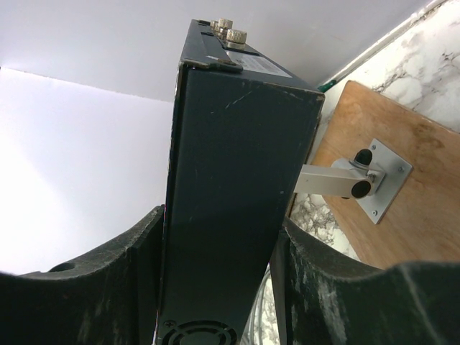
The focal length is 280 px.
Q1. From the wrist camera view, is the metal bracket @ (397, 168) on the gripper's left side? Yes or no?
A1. No.

